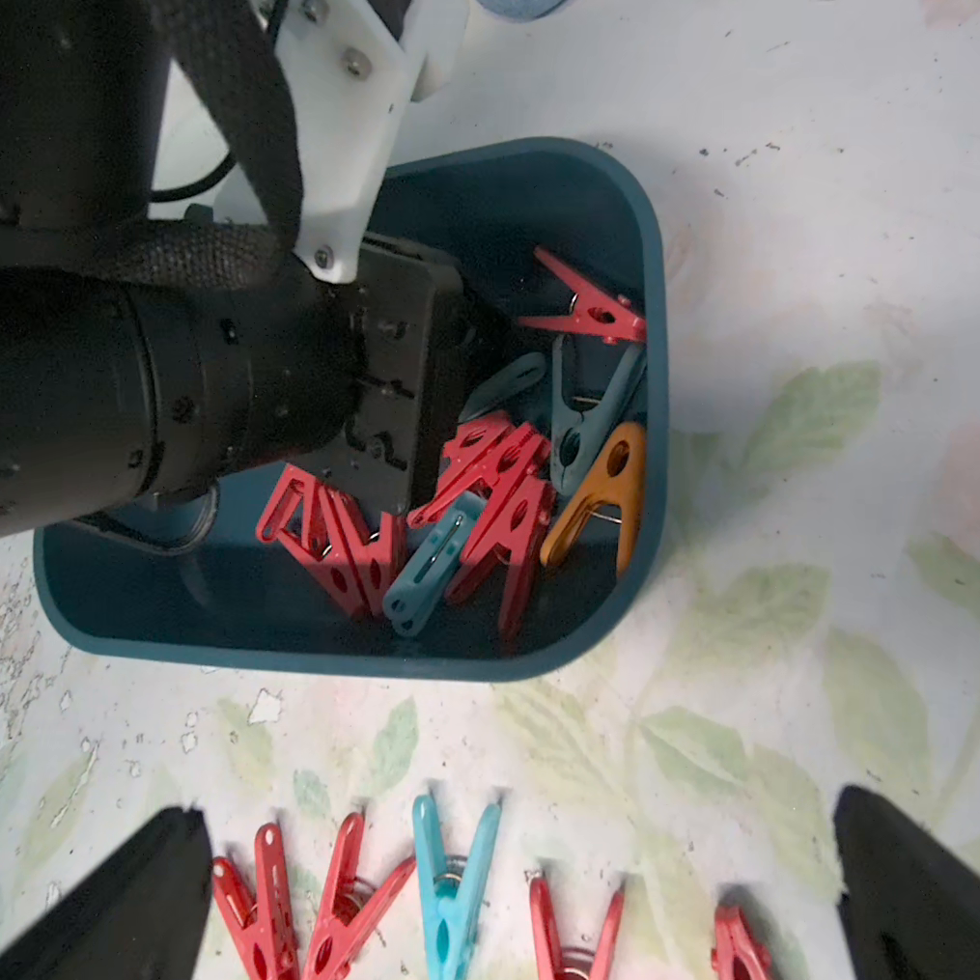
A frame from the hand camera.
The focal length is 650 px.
Prompt: If rows were numbered upward starting from the bottom edge, which of the red clip at (343, 919) or the red clothespin at (601, 316) would be in a higher-numbered row?
Response: the red clothespin

Prompt: Reading the image from its right edge, does the pale teal clothespin at (452, 895) come later than the red clothespin at (601, 316)?
Response: yes

Prompt: Is this statement false or true: the pale teal clothespin at (452, 895) is not to the right of the red clothespin at (601, 316)?
Response: true

Prompt: Ranking the objects by how close they appear to the image's bottom edge, closest first, does the orange clothespin at (613, 485) rank above the pale teal clothespin at (452, 895)?
Response: no

Prompt: Is it true or false that the red clip at (343, 919) lies on the side of the orange clothespin at (613, 485) opposite the left?
Response: false

